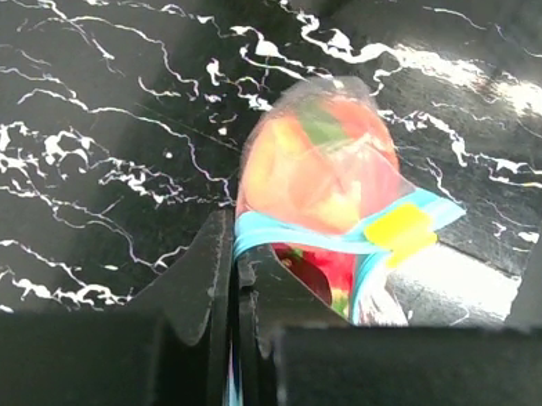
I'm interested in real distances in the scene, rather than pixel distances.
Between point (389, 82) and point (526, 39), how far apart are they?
0.383ft

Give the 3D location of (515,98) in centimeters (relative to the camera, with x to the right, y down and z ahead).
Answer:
(19.5, -8.4, 43.4)

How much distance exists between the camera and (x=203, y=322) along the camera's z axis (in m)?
0.086

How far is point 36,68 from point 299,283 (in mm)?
437

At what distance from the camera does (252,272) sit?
0.110 meters

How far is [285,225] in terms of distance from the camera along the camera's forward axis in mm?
140

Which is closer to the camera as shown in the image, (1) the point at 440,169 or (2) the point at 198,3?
(1) the point at 440,169

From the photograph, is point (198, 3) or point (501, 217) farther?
point (198, 3)

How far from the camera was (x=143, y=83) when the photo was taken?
45.3 cm

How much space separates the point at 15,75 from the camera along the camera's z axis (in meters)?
0.460

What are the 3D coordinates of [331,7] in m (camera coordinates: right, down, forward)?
(0.051, -0.167, 0.452)

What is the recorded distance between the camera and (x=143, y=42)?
1.500 feet

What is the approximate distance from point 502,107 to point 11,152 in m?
0.410

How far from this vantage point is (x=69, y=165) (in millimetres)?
447

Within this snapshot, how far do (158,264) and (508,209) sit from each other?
0.276 metres

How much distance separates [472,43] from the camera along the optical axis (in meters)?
0.441

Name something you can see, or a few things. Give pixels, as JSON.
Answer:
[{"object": "blue-green zipper", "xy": [332, 242]}, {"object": "filled bag", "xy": [324, 151]}]
